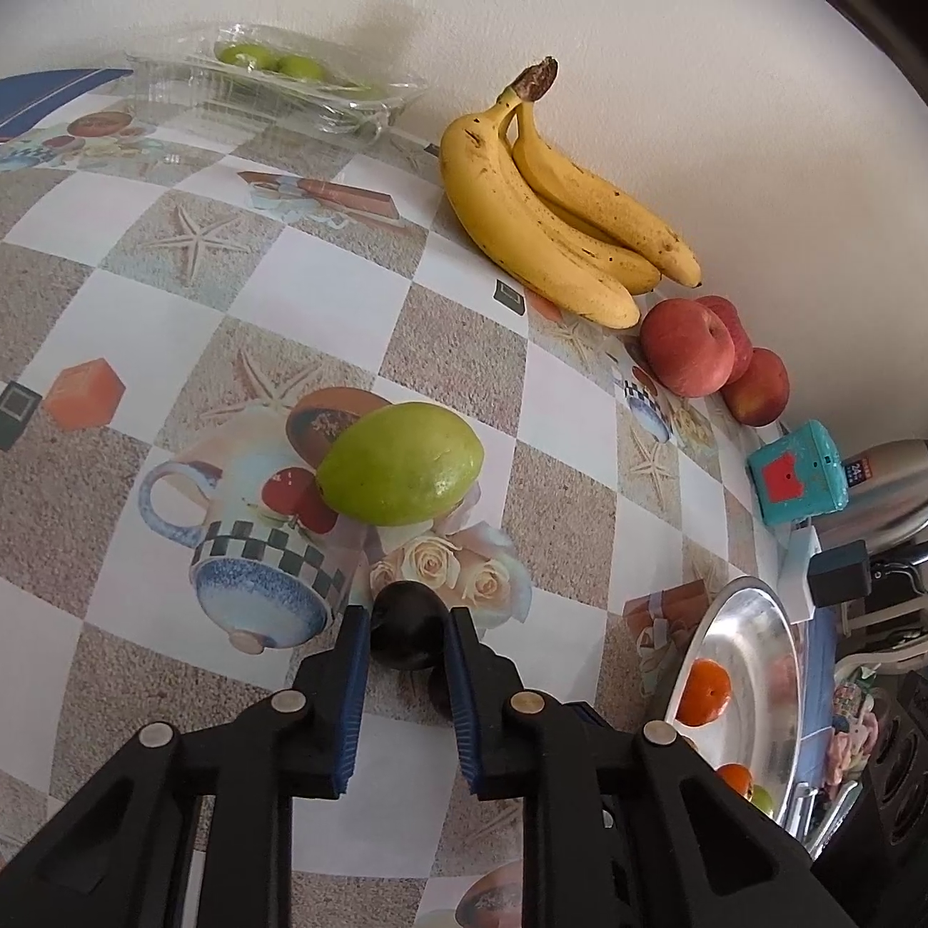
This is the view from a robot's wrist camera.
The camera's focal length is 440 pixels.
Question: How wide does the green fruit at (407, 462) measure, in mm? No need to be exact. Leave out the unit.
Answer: 37

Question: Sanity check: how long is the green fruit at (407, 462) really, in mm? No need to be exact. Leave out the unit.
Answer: 52

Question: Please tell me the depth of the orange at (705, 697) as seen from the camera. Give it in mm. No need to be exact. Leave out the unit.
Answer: 165

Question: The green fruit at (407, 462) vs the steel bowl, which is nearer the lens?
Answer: green fruit

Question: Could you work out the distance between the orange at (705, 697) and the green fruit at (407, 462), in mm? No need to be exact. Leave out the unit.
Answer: 190

